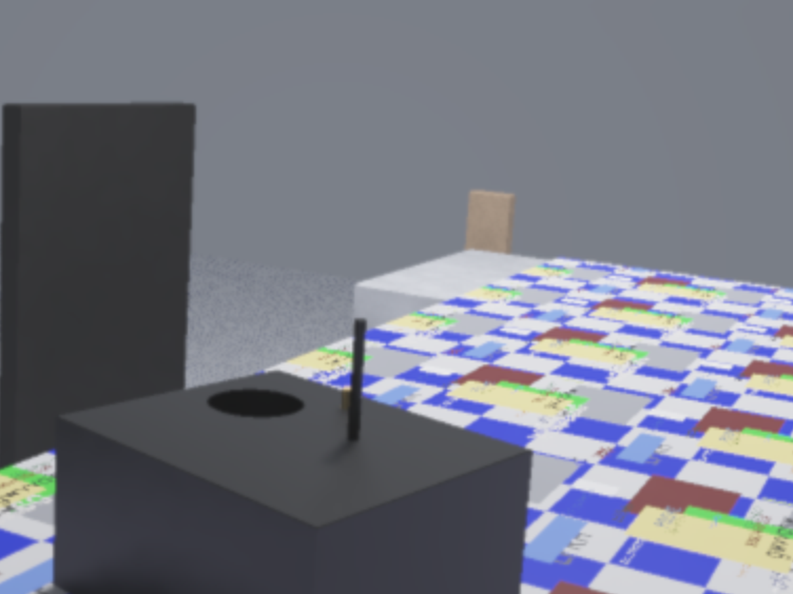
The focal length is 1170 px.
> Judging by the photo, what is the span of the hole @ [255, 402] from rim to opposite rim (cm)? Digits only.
4.0
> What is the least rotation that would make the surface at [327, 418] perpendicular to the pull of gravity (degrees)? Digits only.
0
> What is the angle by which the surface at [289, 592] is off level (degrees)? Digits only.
90
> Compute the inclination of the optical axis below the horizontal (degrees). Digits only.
11
